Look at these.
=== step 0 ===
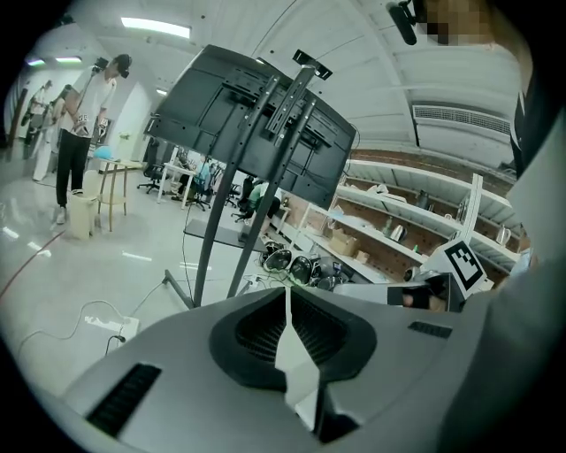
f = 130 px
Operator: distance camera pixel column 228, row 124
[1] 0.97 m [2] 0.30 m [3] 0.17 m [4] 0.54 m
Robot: [4]
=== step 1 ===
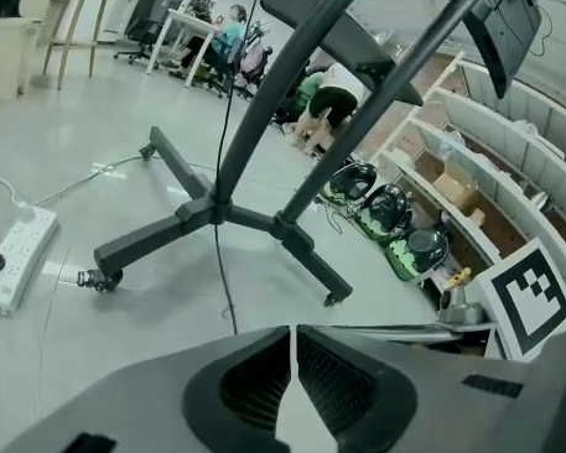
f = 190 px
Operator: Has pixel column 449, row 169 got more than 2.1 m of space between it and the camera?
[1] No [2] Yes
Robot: [1]
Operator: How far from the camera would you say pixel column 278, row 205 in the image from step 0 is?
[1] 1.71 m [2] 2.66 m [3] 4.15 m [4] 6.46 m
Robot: [2]
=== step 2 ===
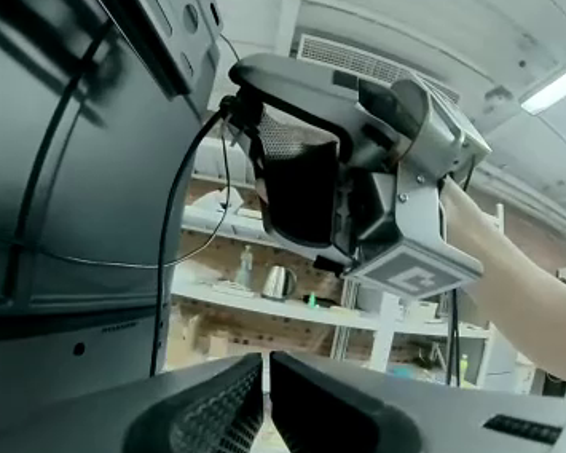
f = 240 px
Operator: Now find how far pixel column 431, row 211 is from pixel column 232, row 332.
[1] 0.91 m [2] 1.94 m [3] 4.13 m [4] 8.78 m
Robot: [2]
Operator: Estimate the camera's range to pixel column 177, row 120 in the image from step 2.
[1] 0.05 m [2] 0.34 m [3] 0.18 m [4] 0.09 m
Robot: [2]
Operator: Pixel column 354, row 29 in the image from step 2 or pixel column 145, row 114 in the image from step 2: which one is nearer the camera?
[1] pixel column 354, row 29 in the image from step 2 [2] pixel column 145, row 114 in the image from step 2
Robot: [2]
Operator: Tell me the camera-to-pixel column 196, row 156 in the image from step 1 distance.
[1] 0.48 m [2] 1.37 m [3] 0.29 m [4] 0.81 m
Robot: [4]
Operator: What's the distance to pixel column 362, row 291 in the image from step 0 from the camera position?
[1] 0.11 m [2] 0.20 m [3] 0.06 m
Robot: [1]
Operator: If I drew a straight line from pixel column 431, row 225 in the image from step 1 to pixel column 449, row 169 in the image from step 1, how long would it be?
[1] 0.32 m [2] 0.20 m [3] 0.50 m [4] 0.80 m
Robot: [3]
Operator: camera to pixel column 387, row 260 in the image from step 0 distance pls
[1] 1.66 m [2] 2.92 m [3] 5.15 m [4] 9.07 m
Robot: [1]
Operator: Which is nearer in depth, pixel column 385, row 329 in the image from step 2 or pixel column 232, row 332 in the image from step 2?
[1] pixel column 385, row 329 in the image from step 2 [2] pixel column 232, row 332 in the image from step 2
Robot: [1]
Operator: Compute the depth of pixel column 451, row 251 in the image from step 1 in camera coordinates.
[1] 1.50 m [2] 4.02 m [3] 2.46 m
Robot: [1]
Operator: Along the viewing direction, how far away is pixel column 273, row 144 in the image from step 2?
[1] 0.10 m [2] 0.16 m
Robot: [2]
